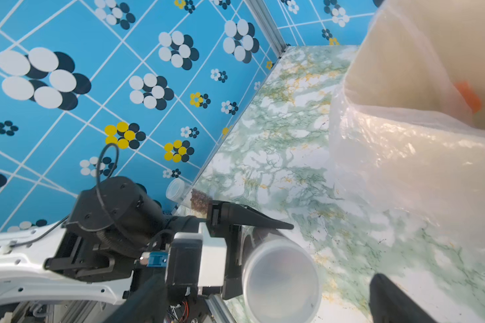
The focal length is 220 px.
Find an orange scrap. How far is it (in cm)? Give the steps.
Position in the image: (467, 96)
Edges: (460, 82), (479, 110)
Span in the image = sqrt((479 - 460)^2 + (110 - 82)^2) = 34 px
True span ≈ 4.8 cm
Depth = focal length * true span / span in the image = 220 * 4.8 / 34 = 31.1 cm
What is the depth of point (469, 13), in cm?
24.2
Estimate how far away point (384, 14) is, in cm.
24.2
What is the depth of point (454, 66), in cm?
28.4
